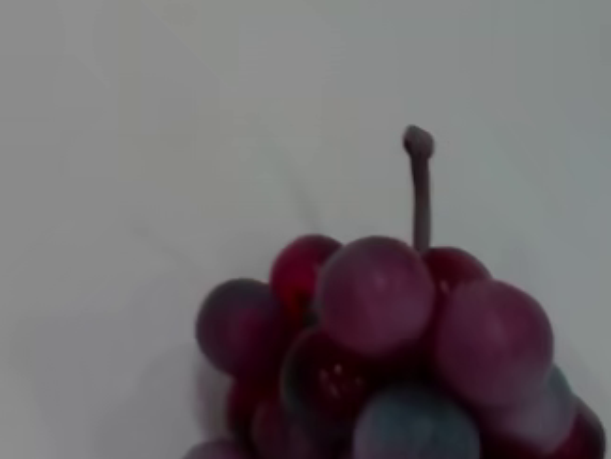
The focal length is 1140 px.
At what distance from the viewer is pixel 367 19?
0.288m

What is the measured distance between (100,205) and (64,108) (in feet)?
0.100

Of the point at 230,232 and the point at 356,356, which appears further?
the point at 230,232

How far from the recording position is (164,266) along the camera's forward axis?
24.4 centimetres

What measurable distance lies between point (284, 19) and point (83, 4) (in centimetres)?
5.1

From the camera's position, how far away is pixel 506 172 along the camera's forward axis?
262mm

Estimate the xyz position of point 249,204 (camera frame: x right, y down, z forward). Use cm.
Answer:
(-1.2, -0.6, 25.4)

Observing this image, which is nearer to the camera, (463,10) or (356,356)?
(356,356)

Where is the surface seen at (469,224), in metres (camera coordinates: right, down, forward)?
(0.035, -0.001, 0.253)

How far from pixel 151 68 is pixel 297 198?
0.052 metres

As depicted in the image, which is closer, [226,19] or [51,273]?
[51,273]

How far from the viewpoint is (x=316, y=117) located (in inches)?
10.59

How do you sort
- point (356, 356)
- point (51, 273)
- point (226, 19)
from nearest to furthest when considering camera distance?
point (356, 356) → point (51, 273) → point (226, 19)

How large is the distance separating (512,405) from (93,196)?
4.66 inches

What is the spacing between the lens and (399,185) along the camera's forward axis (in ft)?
0.847

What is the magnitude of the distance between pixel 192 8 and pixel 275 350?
125 millimetres

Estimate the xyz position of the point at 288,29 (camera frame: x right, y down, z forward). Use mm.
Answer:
(-4, -50, 285)

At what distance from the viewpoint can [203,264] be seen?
245mm

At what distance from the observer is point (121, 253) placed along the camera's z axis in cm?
24.5

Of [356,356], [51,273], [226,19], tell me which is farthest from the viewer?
[226,19]

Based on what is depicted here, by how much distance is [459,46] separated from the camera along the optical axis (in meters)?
0.283

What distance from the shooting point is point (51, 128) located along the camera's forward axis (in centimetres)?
26.4

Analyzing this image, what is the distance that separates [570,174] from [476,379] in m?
0.108
